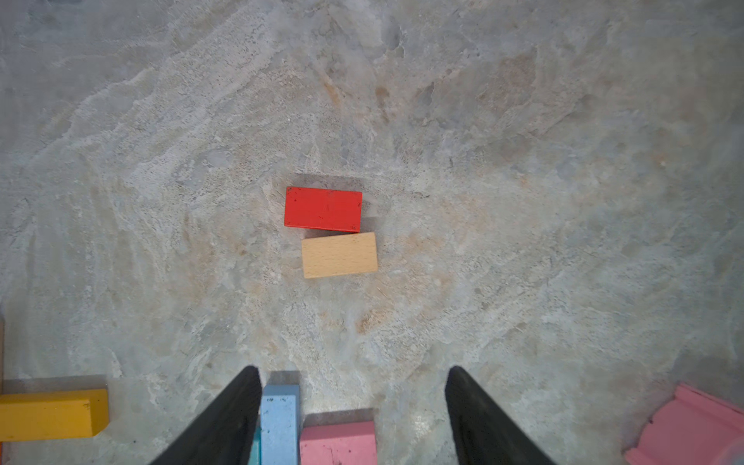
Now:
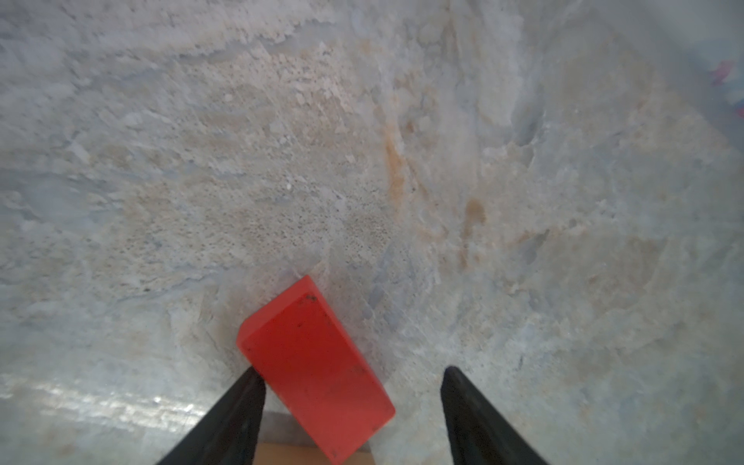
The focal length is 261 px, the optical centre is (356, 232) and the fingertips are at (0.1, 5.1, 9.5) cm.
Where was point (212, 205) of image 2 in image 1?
[263, 139]
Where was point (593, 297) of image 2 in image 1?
[489, 106]
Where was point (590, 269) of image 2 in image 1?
[477, 91]
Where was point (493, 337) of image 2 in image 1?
[423, 152]
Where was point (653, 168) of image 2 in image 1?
[495, 14]
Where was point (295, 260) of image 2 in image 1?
[302, 149]
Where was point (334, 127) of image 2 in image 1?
[298, 87]
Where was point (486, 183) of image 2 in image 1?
[381, 76]
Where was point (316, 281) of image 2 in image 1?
[314, 155]
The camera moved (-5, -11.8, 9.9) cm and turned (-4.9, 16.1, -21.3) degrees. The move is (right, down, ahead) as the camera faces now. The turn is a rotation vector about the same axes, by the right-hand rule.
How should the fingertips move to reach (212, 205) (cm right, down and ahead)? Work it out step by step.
Same point in image 1: (263, 139)
Lens distortion: small, but non-square pixels can throw off triangulation
Estimated depth ≈ 9.0 cm
Right of the camera = (x − centre x) × depth ÷ focal length = (212 − 356) × 9.0 ÷ 261 = -5.0 cm
Down from the camera = (y − centre y) × depth ÷ focal length = (205 − 232) × 9.0 ÷ 261 = -0.9 cm
From the fingertips = (right, down, depth) − fingertips = (-5.0, -0.9, 9.0) − (0.1, 5.1, 9.5) = (-5.1, -6.0, -0.5) cm
Is that point where the fingertips would close? no
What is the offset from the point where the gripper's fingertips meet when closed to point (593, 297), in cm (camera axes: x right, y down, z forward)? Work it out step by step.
Same point in image 1: (489, 106)
Lens distortion: small, but non-square pixels can throw off triangulation
Estimated depth ≈ 14.6 cm
Right of the camera ≈ 13.4 cm
Down from the camera ≈ 3.4 cm
From the fingertips = (right, down, depth) − fingertips = (13.4, 3.4, 14.6) − (0.1, 5.1, 9.5) = (13.3, -1.7, 5.1) cm
Is that point where the fingertips would close? no
